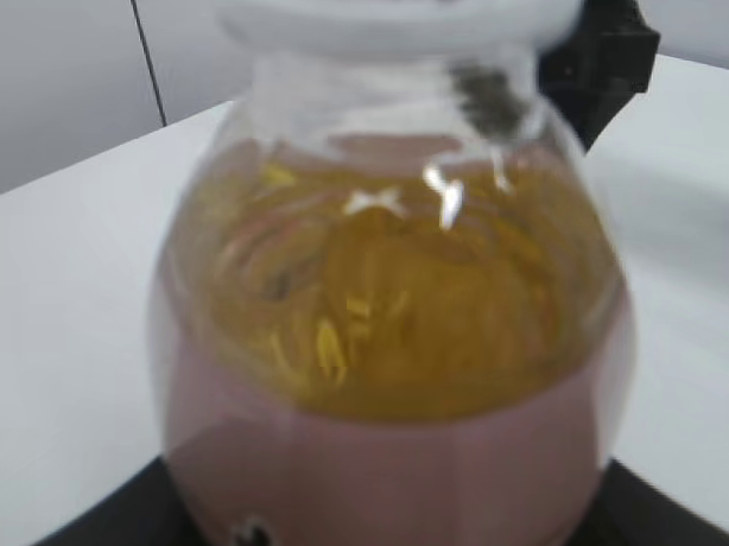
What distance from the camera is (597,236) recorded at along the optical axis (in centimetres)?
34.9

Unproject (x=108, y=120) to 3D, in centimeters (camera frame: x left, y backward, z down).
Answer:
(22.8, -52.0, -13.6)

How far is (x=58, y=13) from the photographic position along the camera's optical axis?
452 mm

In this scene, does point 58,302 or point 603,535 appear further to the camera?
point 58,302

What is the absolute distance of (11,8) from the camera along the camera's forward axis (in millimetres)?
428

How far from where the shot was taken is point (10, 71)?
0.447 metres

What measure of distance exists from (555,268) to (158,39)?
0.404 m

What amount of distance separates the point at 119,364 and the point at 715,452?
0.866 feet

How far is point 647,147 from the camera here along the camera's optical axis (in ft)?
1.399

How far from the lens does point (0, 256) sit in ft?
1.133

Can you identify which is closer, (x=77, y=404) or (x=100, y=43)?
(x=77, y=404)

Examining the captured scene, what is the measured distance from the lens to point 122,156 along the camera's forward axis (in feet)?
1.419

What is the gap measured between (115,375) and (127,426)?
3.1 centimetres

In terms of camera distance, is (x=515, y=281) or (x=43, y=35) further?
(x=43, y=35)

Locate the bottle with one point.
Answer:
[390, 344]

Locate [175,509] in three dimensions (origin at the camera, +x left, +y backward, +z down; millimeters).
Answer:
(24, -77, 30)

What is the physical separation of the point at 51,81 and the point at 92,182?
13.1cm

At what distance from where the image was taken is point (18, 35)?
0.439 meters
